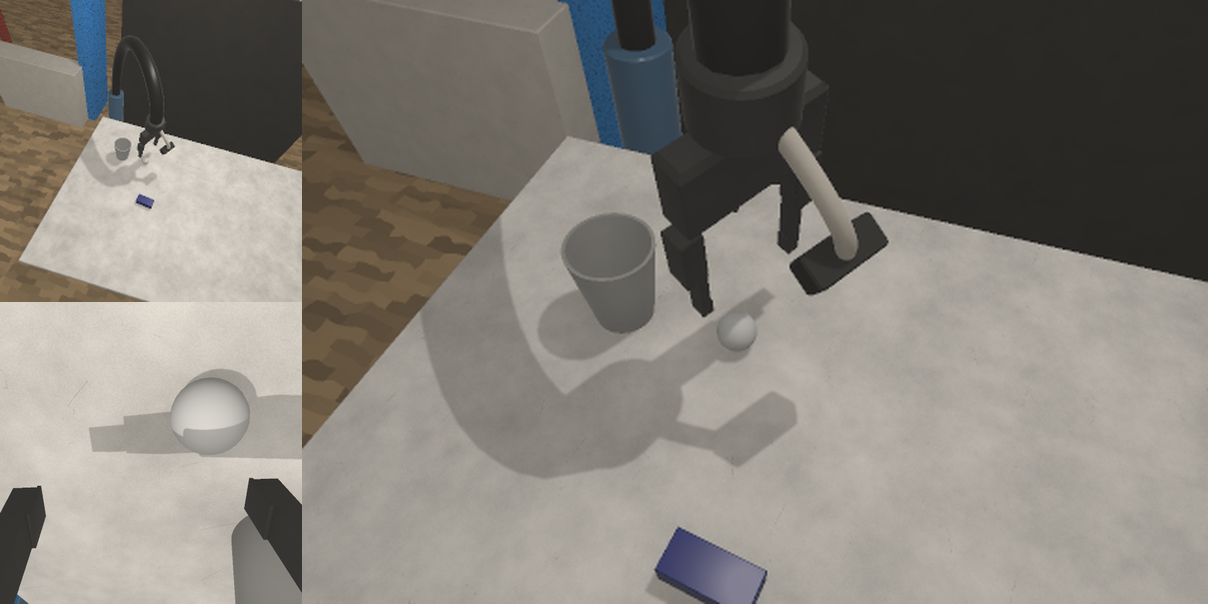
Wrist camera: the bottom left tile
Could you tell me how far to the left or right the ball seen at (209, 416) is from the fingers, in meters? 0.026 to the right
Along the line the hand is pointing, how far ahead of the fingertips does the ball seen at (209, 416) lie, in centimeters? 1.1
